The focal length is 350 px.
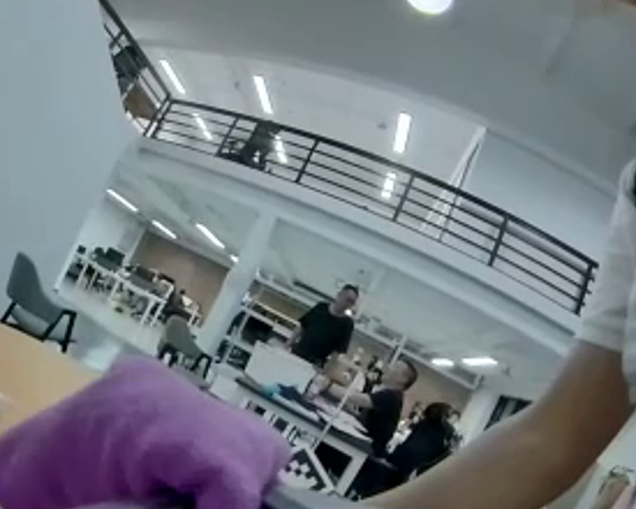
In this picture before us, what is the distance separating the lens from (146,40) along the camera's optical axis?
203.87 inches

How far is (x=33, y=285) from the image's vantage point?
4.646 ft

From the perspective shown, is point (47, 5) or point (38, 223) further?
point (38, 223)

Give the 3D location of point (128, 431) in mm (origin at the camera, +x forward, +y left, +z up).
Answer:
(80, 52, -50)

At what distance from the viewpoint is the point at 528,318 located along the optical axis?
12.070ft

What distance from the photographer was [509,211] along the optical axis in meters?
4.36

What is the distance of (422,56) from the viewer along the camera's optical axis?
4440 millimetres

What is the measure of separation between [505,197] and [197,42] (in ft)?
16.16

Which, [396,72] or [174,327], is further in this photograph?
[396,72]

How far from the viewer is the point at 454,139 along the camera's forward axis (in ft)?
17.56

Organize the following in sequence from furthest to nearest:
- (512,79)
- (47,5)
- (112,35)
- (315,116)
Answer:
(315,116), (512,79), (112,35), (47,5)

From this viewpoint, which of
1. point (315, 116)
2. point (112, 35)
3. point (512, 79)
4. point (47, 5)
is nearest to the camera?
point (47, 5)

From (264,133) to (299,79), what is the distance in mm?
1539

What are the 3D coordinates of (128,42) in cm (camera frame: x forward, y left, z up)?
(384.4, 226.8, 288.0)

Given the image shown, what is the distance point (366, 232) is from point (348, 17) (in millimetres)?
3016

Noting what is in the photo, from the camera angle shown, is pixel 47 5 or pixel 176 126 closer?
pixel 47 5

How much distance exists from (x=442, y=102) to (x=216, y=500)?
5.17 meters

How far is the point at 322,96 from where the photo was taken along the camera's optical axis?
5.73 meters

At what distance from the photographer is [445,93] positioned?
450.2 centimetres

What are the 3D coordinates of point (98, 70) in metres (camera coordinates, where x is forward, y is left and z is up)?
(2.147, 1.520, 1.443)

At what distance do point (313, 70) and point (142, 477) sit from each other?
17.915ft

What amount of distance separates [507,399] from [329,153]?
167.40 inches

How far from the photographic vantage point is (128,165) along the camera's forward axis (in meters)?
4.42
